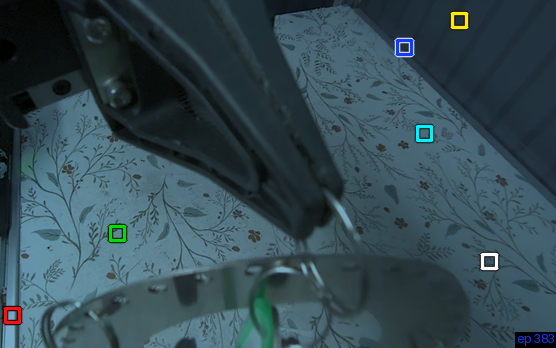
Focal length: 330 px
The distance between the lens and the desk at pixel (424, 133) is 589 millimeters.
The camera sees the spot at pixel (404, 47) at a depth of 760 millimeters.
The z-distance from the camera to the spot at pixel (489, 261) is 464 millimeters.
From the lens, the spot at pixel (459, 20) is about 641 millimeters away.
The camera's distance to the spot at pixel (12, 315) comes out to 325 millimeters.
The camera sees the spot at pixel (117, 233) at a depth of 396 millimeters.
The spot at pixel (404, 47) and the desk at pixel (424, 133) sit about 261 millimeters from each other.
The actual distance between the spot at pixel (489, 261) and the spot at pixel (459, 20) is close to 409 millimeters.
